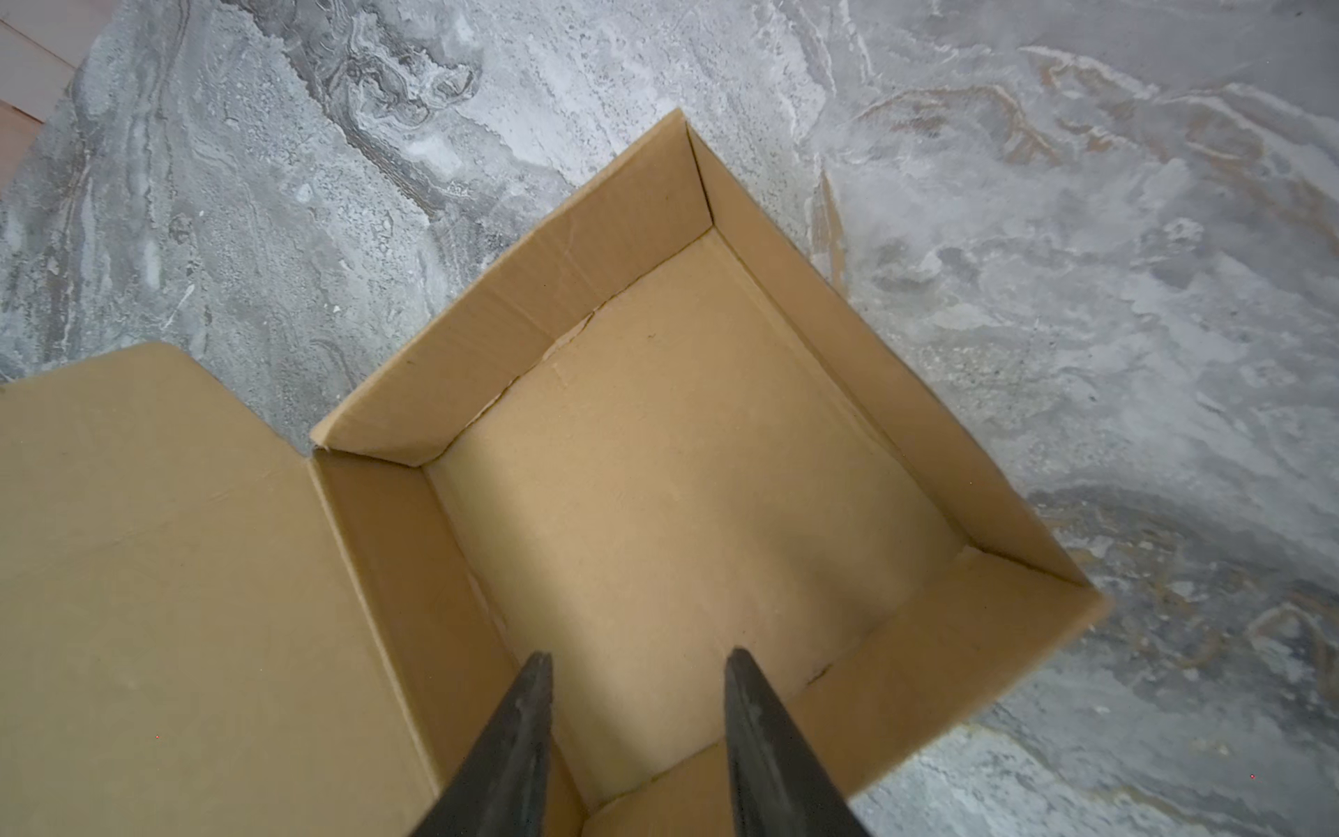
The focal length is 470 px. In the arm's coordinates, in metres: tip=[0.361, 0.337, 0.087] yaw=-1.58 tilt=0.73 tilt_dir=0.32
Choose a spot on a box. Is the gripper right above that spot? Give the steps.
Box: pixel (648, 469)
Spot straight below the gripper: (690, 608)
Error right in the picture ≈ -0.013 m
Error up in the picture ≈ 0.046 m
Picture right, in the arm's axes = (cos(yaw), sin(yaw)) = (cos(-1.58), sin(-1.58)) = (-0.009, -1.000)
Picture up, in the arm's axes = (-sin(yaw), cos(yaw)) = (1.000, -0.009)
Move = error right × picture right + error up × picture up = -0.013 × (-0.009, -1.000) + 0.046 × (1.000, -0.009) = (0.046, 0.013) m
New position = tip + move = (0.361, 0.337) + (0.046, 0.013) = (0.407, 0.350) m
Distance to move = √(0.046² + 0.013²) = 0.048 m
Lined up (within 0.02 m)? 0.048 ≥ 0.02, so no
